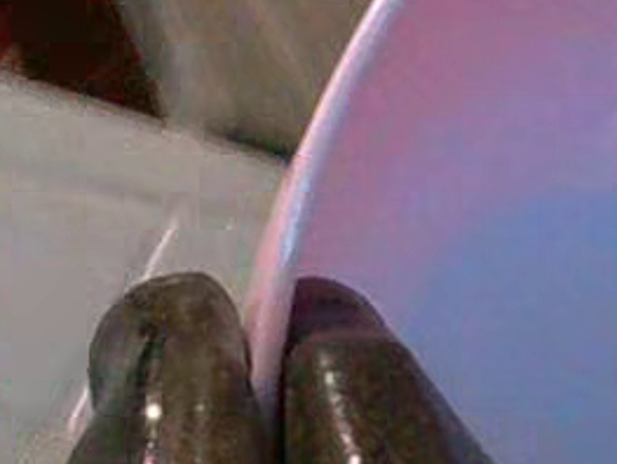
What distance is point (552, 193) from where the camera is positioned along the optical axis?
0.425 ft

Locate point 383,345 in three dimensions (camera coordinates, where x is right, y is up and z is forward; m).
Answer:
(0.006, -0.009, 0.076)

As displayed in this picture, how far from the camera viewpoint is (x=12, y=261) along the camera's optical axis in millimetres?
196

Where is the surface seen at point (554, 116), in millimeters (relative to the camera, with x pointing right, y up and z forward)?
(30, 14, 124)

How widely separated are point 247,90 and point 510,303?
0.235 meters

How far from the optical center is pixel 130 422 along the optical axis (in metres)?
0.067

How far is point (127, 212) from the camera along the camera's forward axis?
24.5 cm

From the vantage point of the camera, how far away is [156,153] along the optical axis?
0.895 ft

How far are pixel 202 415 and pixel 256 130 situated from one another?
0.904 feet

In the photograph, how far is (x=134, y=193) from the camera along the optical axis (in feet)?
0.826

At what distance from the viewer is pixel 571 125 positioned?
12.7 cm

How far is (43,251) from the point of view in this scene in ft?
0.677

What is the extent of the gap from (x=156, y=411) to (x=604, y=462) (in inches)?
3.48

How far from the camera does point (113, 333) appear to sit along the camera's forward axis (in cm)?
8.0

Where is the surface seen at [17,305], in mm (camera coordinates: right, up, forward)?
(-61, -15, 191)
